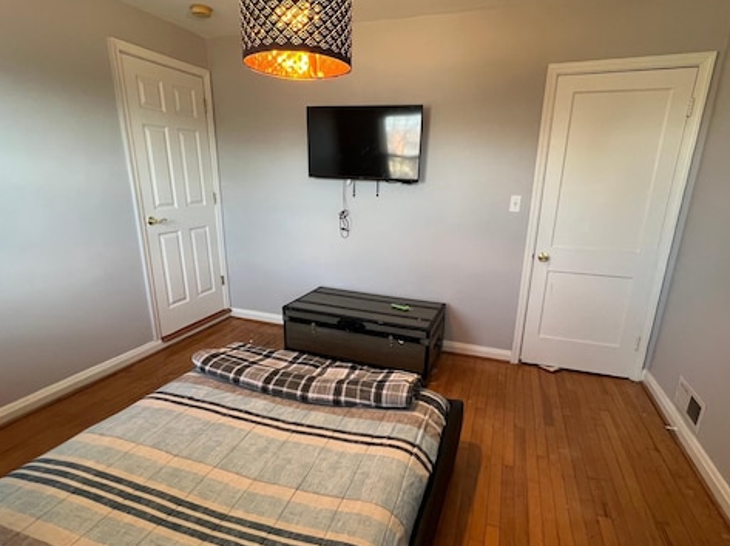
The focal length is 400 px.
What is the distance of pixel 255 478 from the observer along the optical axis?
3.92 ft

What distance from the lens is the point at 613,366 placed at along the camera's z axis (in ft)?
8.92

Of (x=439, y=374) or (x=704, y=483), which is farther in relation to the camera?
(x=439, y=374)

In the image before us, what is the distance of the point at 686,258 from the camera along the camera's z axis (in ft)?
7.59

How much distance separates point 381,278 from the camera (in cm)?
319

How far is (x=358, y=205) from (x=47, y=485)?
246 cm

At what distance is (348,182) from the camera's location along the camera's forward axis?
312cm

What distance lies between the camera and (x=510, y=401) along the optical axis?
8.02ft

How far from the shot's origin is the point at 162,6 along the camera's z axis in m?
2.73

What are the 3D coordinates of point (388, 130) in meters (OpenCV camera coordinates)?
(0.17, -0.99, 2.82)

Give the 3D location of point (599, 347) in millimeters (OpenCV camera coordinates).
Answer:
(1663, 536, 2731)

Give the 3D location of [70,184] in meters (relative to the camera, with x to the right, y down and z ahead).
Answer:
(-1.75, -0.52, 2.44)

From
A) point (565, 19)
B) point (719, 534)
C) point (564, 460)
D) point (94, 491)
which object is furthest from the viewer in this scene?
point (565, 19)

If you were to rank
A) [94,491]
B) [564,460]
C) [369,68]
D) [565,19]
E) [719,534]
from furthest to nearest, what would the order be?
[369,68] > [565,19] > [564,460] > [719,534] > [94,491]

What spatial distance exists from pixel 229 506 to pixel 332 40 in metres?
1.37

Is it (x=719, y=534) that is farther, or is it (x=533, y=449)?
(x=533, y=449)

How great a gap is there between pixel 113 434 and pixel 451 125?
2.56 meters

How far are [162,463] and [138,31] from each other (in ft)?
9.21

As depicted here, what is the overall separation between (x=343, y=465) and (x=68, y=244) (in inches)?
88.4

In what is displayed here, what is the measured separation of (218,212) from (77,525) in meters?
2.87

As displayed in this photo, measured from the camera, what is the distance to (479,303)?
2962mm

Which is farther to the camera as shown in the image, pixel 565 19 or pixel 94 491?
pixel 565 19

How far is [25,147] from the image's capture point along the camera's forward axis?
2212 millimetres
